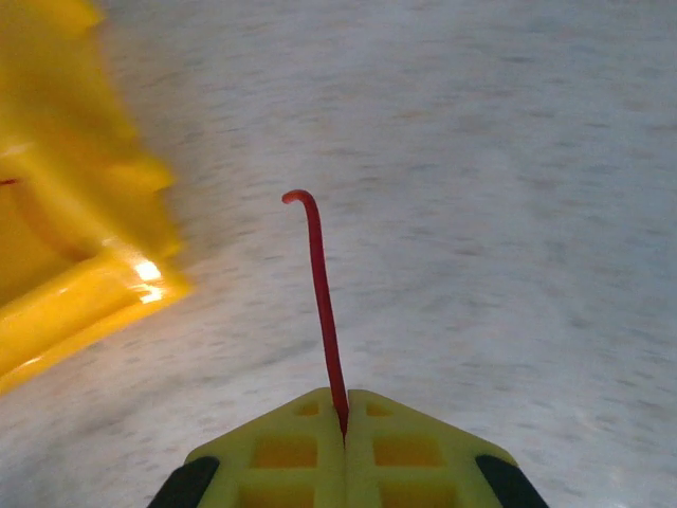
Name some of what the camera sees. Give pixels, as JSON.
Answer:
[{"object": "single red wire", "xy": [323, 296]}]

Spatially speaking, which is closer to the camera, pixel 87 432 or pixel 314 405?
pixel 314 405

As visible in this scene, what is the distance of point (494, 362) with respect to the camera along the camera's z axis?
144 millimetres

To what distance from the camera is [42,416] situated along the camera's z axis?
0.184 m

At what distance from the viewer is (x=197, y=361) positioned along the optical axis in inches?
6.67

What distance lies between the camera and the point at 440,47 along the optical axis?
158 millimetres

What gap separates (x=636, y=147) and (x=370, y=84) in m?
0.097

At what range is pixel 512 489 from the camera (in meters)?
0.056

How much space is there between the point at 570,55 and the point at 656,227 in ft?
0.220

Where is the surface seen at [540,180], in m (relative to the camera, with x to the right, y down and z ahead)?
(0.071, -0.028, 0.146)

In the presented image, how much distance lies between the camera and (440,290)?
0.493 ft

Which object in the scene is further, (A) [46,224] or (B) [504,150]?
(A) [46,224]

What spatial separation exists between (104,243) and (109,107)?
8.4 centimetres

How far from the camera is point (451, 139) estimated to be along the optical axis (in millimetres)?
154

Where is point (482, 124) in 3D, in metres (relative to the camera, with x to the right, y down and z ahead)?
(0.053, -0.049, 0.152)

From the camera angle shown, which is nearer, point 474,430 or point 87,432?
point 474,430

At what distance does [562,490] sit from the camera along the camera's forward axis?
0.136 metres

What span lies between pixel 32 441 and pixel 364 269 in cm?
16.9
